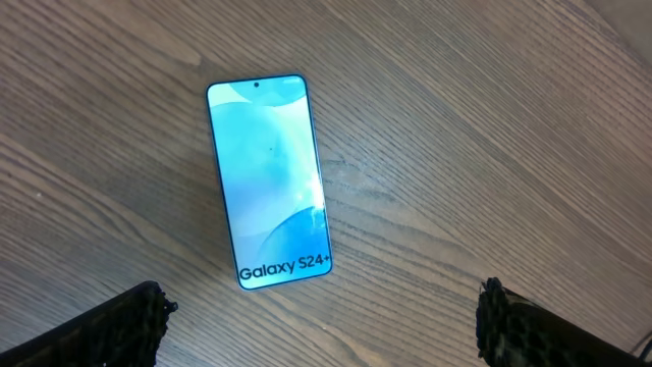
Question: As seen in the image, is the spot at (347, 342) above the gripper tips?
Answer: no

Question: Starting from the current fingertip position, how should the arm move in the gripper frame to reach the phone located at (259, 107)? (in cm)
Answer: 5.0 cm left / 1.5 cm up / 17.4 cm forward

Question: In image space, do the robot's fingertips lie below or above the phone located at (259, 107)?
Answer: below

